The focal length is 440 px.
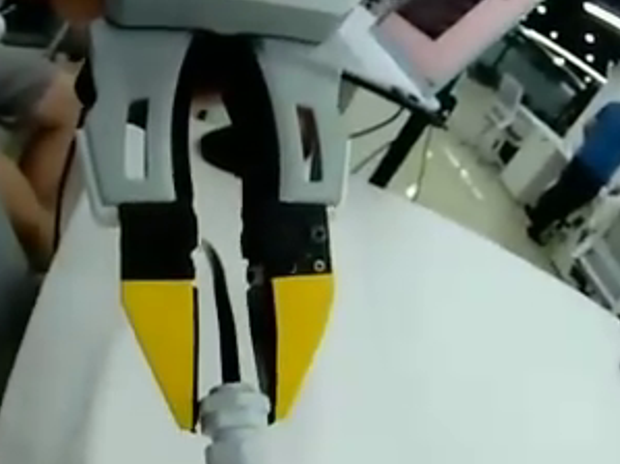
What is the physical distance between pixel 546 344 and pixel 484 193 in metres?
3.02

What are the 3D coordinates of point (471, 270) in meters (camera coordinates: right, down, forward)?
(0.234, 0.048, 0.602)

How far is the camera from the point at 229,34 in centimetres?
13.3

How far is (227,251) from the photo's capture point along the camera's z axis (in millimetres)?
378

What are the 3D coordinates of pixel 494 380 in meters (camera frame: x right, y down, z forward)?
(0.215, 0.156, 0.447)

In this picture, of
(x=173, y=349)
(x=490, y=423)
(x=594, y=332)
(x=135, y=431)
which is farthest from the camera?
(x=594, y=332)

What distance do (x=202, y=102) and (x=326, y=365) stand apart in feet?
0.79

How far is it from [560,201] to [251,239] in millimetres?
3494

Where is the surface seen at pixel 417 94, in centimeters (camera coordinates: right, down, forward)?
(13.8, -17.1, 51.8)

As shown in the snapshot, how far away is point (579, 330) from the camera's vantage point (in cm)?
70.8

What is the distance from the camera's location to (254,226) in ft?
0.46

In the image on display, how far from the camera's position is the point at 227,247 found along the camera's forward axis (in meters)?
0.38

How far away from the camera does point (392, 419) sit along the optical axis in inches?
13.09

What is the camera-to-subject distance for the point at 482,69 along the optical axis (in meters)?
5.39

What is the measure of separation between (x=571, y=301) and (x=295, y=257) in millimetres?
861

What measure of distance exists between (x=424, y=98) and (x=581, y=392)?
484mm

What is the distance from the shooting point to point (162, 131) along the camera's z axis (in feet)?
0.40

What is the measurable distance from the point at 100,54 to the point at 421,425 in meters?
0.35

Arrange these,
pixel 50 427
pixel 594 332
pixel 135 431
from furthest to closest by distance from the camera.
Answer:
pixel 594 332
pixel 135 431
pixel 50 427

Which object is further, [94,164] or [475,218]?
[475,218]

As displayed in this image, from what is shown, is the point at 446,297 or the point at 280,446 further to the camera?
the point at 446,297

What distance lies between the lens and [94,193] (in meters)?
0.12

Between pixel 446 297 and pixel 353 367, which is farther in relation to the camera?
pixel 446 297
